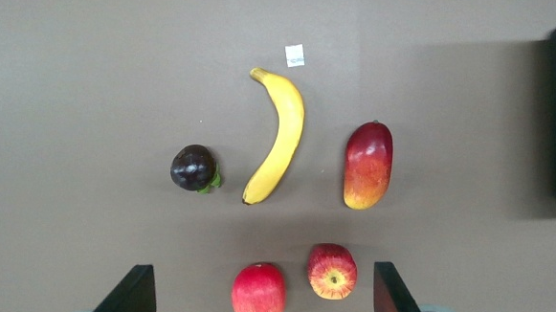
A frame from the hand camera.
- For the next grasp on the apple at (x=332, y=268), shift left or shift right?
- right
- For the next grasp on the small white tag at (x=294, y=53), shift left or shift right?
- right
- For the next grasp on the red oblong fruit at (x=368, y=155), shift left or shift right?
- right
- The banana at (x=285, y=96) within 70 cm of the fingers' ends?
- yep
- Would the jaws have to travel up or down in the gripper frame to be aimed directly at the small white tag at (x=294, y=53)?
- up
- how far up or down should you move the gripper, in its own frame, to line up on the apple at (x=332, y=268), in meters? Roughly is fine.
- 0.14 m down
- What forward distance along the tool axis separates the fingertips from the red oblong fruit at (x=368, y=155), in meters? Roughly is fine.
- 0.32 m
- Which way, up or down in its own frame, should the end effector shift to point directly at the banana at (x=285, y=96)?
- up
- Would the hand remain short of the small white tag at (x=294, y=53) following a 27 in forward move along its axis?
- nope
